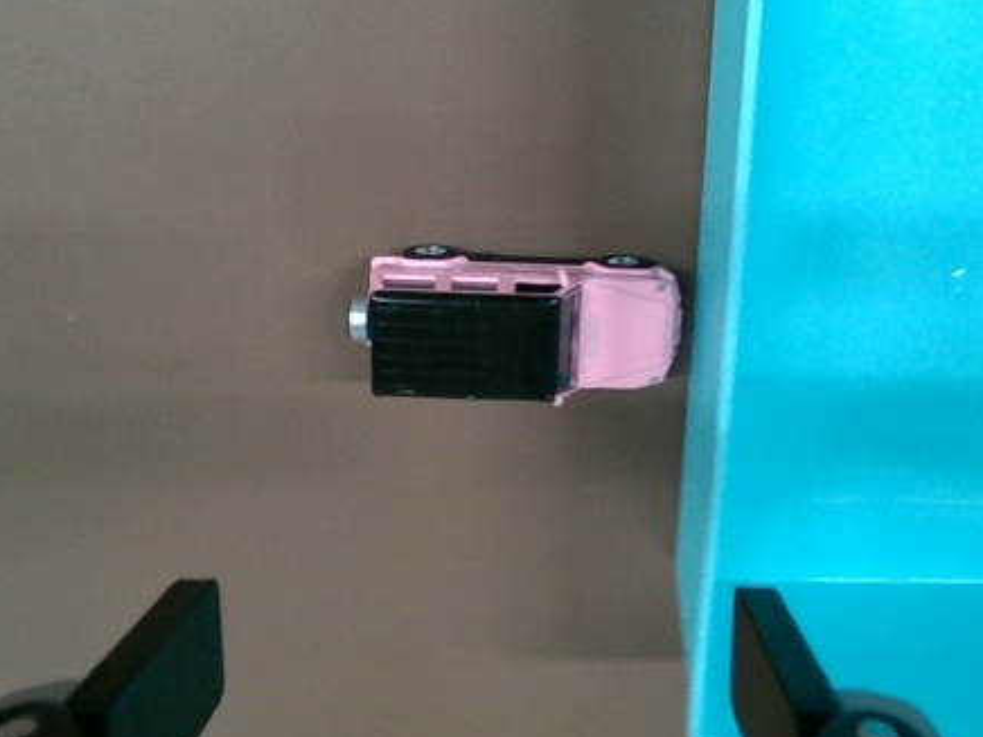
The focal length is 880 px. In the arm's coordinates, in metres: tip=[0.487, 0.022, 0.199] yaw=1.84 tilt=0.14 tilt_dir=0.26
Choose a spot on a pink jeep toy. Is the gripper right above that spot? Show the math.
Pink jeep toy: at (454, 325)
Going straight down, the gripper lands at: (509, 326)
Offset right in the image ≈ -0.021 m
Offset up in the image ≈ 0.000 m
Image right, in the arm's axes = (cos(yaw), sin(yaw)) = (cos(1.84), sin(1.84)) = (-0.266, 0.964)
Image up, in the arm's axes = (-sin(yaw), cos(yaw)) = (-0.964, -0.266)
Move = offset right × image right + offset up × image up = -0.021 × (-0.266, 0.964) + 0.000 × (-0.964, -0.266) = (0.006, -0.020) m
New position = tip + move = (0.487, 0.022) + (0.006, -0.020) = (0.493, 0.002) m
Distance to move = √(0.006² + (-0.020)²) = 0.021 m
Lined up (within 0.02 m)? 0.021 ≥ 0.02, so no
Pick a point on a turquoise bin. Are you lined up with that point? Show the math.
Turquoise bin: at (975, 415)
Going straight down, the gripper lands at: (509, 326)
Offset right in the image ≈ 0.205 m
Offset up in the image ≈ -0.058 m
Image right, in the arm's axes = (cos(yaw), sin(yaw)) = (cos(1.84), sin(1.84)) = (-0.266, 0.964)
Image up, in the arm's axes = (-sin(yaw), cos(yaw)) = (-0.964, -0.266)
Move = offset right × image right + offset up × image up = 0.205 × (-0.266, 0.964) + (-0.058) × (-0.964, -0.266) = (0.001, 0.213) m
New position = tip + move = (0.487, 0.022) + (0.001, 0.213) = (0.488, 0.235) m
Distance to move = √(0.001² + 0.213²) = 0.213 m
Lined up (within 0.02 m)? 0.213 ≥ 0.02, so no
